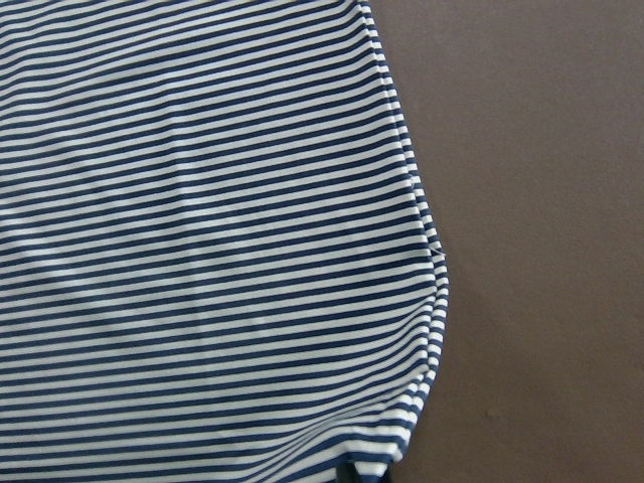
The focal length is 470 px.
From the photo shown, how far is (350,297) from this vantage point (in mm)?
218

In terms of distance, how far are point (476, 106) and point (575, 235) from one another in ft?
0.24

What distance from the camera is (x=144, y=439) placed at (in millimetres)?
225

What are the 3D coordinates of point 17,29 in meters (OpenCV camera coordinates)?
(-0.178, -0.122, 0.269)

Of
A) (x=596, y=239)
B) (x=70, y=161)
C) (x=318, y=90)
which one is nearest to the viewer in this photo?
(x=596, y=239)

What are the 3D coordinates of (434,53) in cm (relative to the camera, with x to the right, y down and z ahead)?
(5.3, -9.0, 22.4)

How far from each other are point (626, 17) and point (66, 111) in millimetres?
286

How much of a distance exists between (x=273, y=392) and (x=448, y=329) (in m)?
0.09

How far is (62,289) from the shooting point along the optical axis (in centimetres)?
24.1

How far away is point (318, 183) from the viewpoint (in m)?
0.23

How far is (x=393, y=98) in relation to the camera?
0.22 metres

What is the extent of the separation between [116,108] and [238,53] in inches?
2.89

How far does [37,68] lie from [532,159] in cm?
26.9

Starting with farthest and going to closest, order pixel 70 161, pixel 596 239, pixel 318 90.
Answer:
pixel 70 161, pixel 318 90, pixel 596 239

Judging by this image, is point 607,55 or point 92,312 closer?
point 607,55

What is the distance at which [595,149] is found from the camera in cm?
20.8

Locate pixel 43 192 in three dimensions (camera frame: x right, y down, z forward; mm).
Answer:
(-152, -26, 253)

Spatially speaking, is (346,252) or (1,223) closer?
(346,252)

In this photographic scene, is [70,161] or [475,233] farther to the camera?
[70,161]

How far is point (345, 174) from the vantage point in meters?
0.23

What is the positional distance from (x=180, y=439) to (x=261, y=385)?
0.155 ft

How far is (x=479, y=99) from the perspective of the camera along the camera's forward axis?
0.718 feet

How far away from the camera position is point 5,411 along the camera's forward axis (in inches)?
9.43
